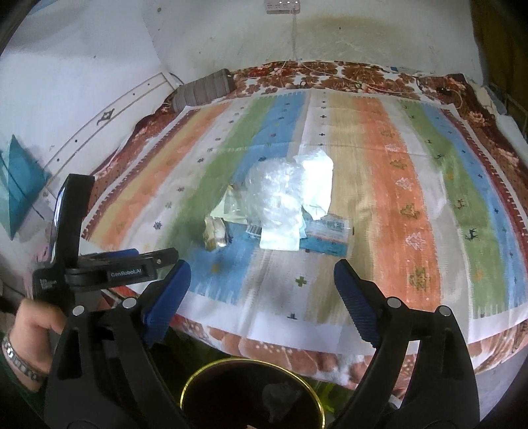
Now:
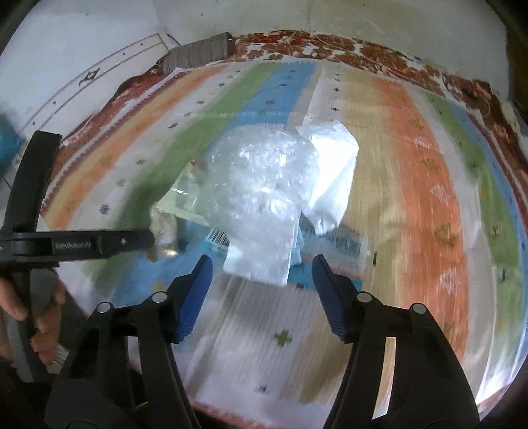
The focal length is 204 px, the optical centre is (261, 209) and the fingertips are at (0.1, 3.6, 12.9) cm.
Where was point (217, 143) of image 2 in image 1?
[240, 171]
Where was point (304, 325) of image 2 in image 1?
[313, 272]
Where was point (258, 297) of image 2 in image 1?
[282, 260]
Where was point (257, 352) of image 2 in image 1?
[286, 293]
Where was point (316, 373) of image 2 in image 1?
[324, 303]
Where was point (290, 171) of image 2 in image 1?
[292, 183]
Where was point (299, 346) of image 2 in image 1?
[311, 286]
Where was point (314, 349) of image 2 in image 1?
[321, 286]
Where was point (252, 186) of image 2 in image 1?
[273, 193]
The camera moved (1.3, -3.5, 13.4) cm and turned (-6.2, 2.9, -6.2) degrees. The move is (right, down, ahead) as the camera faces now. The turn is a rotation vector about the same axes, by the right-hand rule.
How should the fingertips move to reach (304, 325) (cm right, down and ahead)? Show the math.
In image 1: (313, 272)
Lens distortion: too large to triangulate
Estimated depth ≈ 15.7 cm
Right of the camera ≈ 3.8 cm
Down from the camera ≈ 10.4 cm
From the fingertips = (right, down, depth) - fingertips = (3.8, 10.4, 15.7) - (0.1, 3.6, 12.9) = (3.7, 6.8, 2.8) cm
Would closing now pinch that exact spot? no
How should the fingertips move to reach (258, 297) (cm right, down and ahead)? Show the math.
In image 1: (282, 260)
Lens distortion: small
With the camera's turn undone = (282, 260) rotated by (6.2, -2.9, 6.2) degrees = (267, 238)
Shift in y = 238 - 297 = -59 px
Pixels from centre = 238 - 209 = 29 px
Depth = (focal length · move down - pixels from centre · move ahead) / shift = (204 · (-3.5) - 29 · 13.4) / (-59) = (-714 - 388.6) / (-59) = -1102.6 / (-59) = 18.7 cm
Right of the camera ≈ -0.3 cm
Down from the camera ≈ 8.7 cm
From the fingertips = (right, down, depth) - fingertips = (-0.3, 8.7, 18.7) - (0.1, 3.6, 12.9) = (-0.4, 5.1, 5.8) cm
Would closing now pinch that exact spot? no
